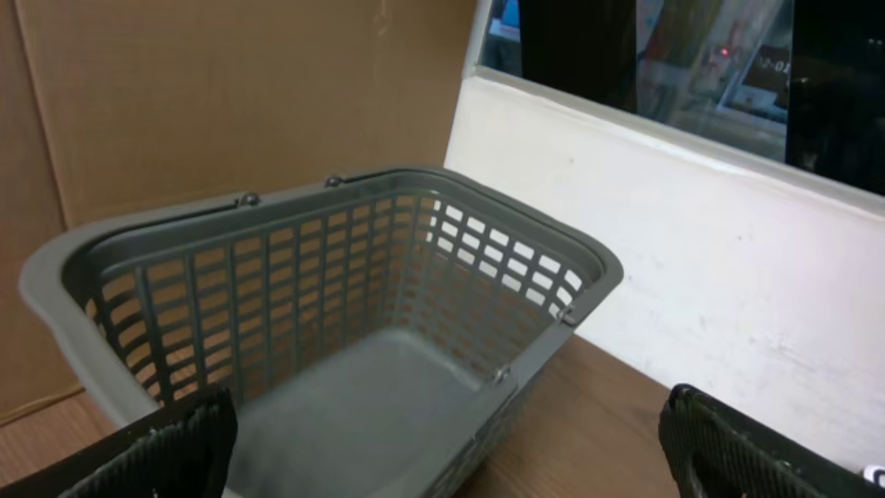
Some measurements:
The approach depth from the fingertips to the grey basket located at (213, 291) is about 27 centimeters.
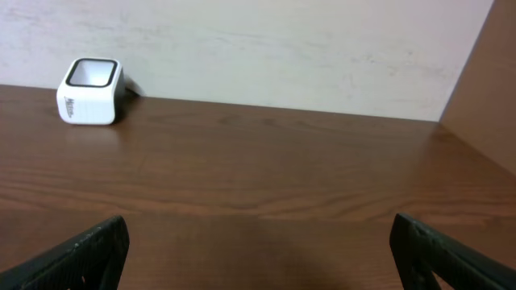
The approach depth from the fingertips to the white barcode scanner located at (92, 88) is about 35 centimeters.
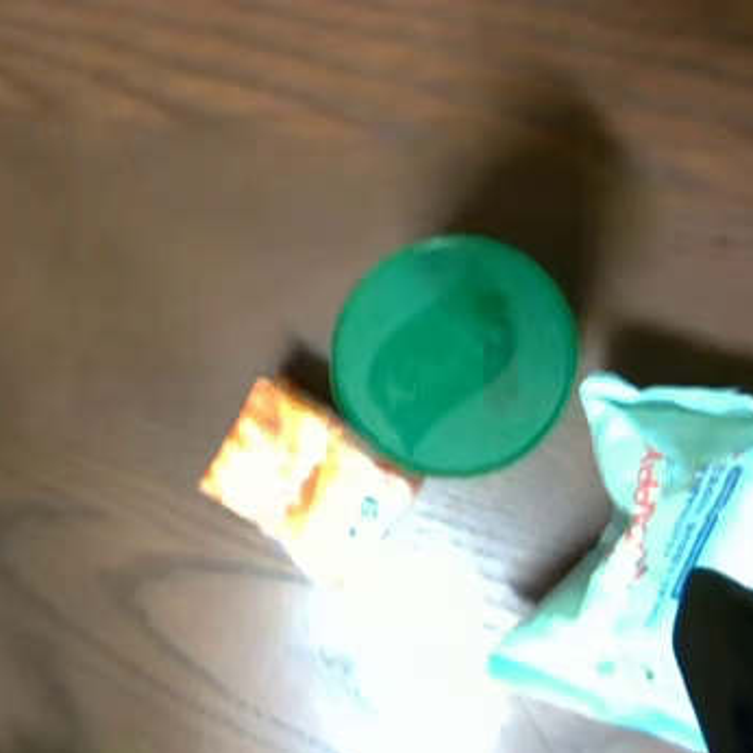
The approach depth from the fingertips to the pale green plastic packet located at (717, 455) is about 12 centimeters.
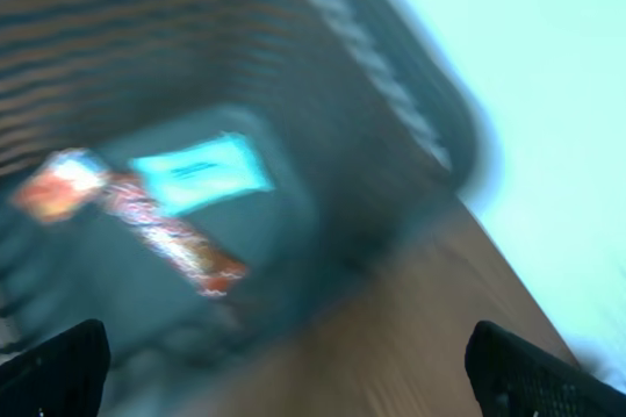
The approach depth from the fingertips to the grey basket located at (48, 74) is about 26 centimeters.
